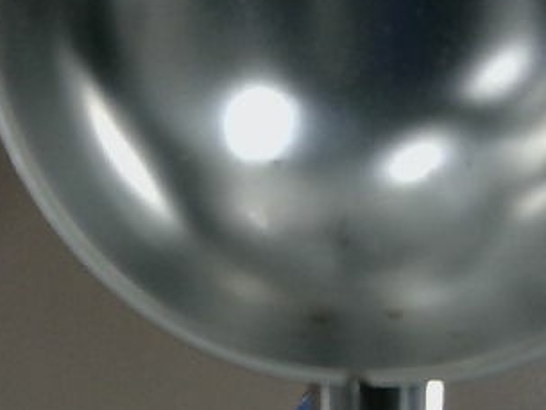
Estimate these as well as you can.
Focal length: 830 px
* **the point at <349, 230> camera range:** 124 mm
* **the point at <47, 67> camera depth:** 127 mm
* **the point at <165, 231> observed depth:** 124 mm
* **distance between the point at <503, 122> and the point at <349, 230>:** 30 mm
